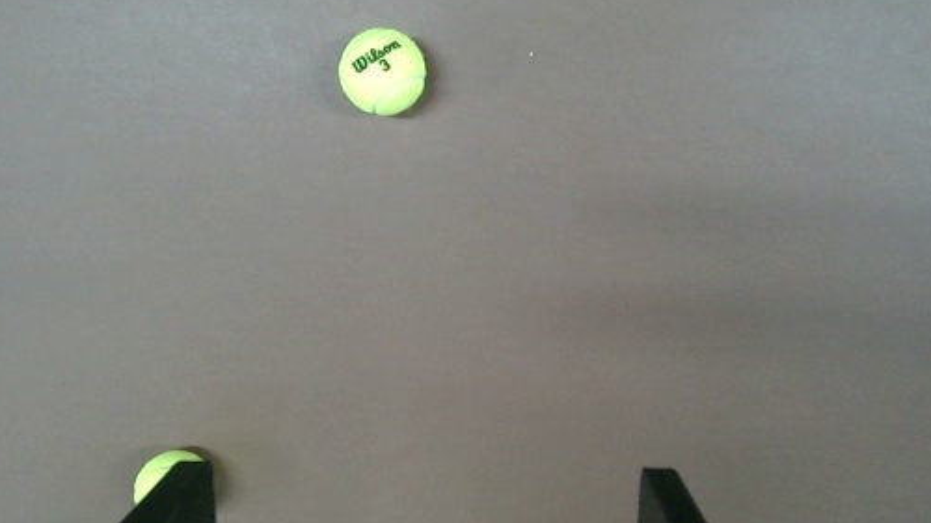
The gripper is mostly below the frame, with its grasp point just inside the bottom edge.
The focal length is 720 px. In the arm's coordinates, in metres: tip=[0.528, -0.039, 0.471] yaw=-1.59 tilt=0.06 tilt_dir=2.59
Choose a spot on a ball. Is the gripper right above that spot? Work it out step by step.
Ball: pixel (382, 67)
Spot straight below the gripper: (478, 230)
Gap right in the picture ≈ -0.071 m
Gap up in the picture ≈ 0.137 m
Picture right, in the arm's axes = (cos(yaw), sin(yaw)) = (cos(-1.59), sin(-1.59)) = (-0.019, -1.000)
Picture up, in the arm's axes = (-sin(yaw), cos(yaw)) = (1.000, -0.019)
Move = gap right · picture right + gap up · picture up = -0.071 · (-0.019, -1.000) + 0.137 · (1.000, -0.019) = (0.138, 0.068) m
New position = tip + move = (0.528, -0.039) + (0.138, 0.068) = (0.666, 0.029) m
Length of the move = √(0.138² + 0.068²) = 0.154 m
Lined up (within 0.02 m)? 0.154 ≥ 0.02, so no
